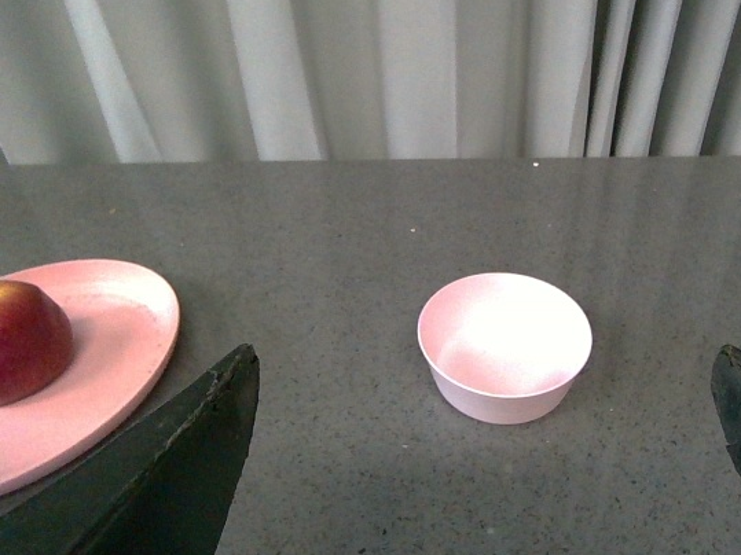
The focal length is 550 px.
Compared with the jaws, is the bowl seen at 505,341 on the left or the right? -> right
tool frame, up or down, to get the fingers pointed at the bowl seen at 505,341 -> down
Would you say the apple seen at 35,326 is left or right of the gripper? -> left
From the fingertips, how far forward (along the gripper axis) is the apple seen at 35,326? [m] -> around 0.226 m
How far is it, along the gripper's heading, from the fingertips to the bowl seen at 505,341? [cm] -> around 26.4 cm
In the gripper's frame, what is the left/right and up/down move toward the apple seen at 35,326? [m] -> left 0.298 m, then down 0.179 m
